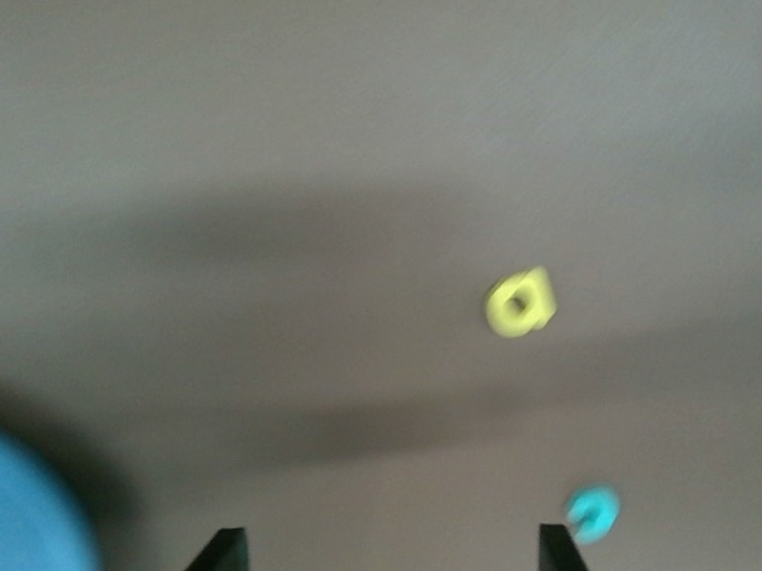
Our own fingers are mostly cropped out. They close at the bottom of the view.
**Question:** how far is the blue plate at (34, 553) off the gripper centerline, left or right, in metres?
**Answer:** left 0.191

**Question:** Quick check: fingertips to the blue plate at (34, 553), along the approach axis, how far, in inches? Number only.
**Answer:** 4.3

